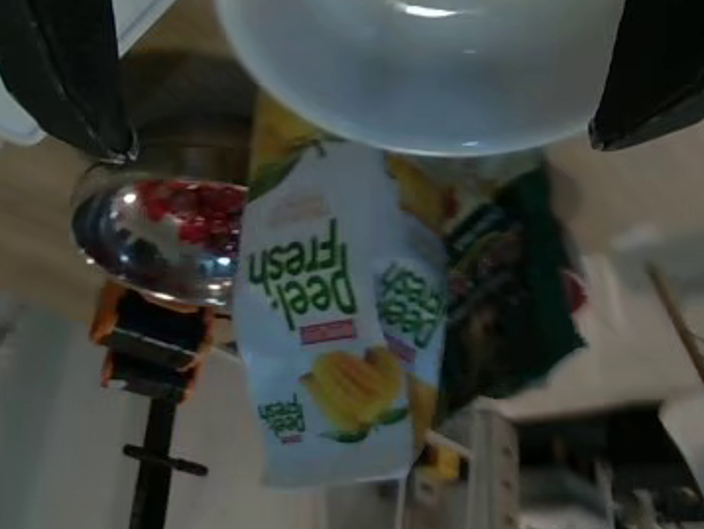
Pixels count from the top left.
Who is nearer to the camera, pixel (488, 242) or the sausage bowl at pixel (445, 48)? Answer: sausage bowl at pixel (445, 48)
From the camera, how far is pixel (370, 313)? (in centimeters) Answer: 32.1
What's the camera's distance to pixel (254, 386)? (in centimeters) Answer: 34.5
